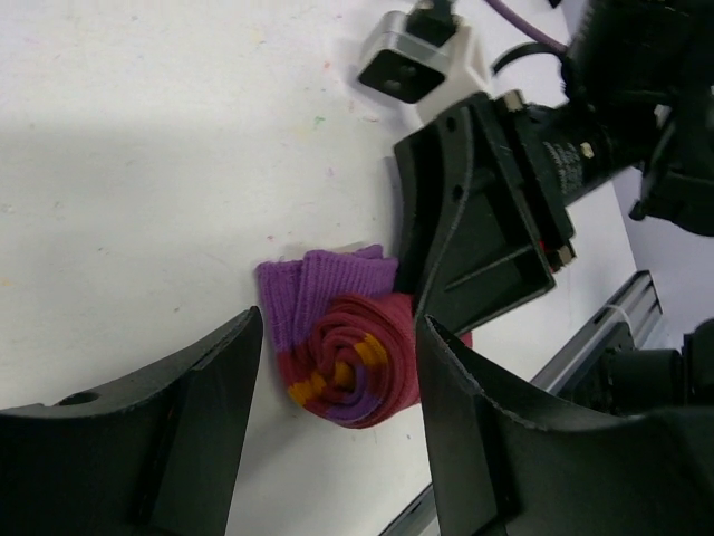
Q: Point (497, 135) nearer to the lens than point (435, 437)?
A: nope
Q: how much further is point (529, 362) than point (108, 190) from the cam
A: Just about 19.1 cm.
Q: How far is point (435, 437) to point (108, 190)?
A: Around 14.4 cm.
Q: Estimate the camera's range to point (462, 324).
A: 21.2 cm from the camera.
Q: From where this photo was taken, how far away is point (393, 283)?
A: It's about 23.0 cm away.
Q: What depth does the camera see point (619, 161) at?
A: Around 24.9 cm.
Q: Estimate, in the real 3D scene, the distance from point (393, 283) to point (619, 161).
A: About 15.1 cm apart.
